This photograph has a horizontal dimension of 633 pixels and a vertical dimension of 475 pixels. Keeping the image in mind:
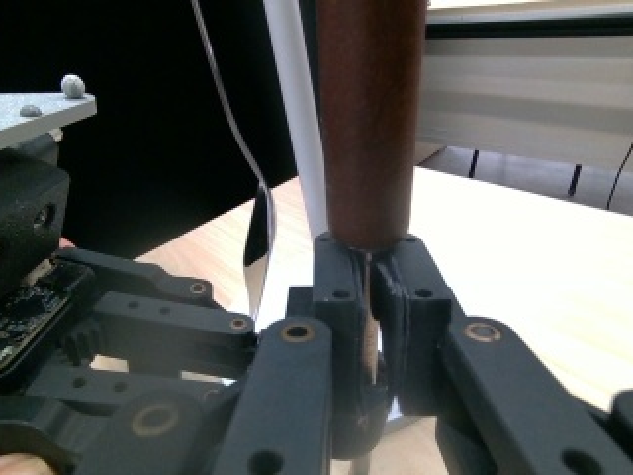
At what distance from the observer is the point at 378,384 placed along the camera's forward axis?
0.297 ft

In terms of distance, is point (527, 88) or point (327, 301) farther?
point (527, 88)

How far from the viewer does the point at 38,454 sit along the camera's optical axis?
9.5 cm

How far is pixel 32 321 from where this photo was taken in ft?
0.356

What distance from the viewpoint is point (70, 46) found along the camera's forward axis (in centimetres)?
68.4

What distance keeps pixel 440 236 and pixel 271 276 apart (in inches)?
6.99

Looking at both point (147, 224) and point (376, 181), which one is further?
point (147, 224)

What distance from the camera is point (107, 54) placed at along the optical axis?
2.371 ft

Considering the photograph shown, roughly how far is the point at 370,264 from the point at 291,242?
387 millimetres

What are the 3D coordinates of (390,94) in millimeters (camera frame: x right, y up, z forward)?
(14, 27, 82)

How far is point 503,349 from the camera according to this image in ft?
0.220

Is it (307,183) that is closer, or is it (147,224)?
(307,183)

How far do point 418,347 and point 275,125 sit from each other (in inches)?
39.83

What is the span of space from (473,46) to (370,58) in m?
1.477

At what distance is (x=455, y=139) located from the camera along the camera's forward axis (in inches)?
60.97

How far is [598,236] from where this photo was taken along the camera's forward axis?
0.399 m

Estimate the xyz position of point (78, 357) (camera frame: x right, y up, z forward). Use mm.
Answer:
(-67, -34, 122)
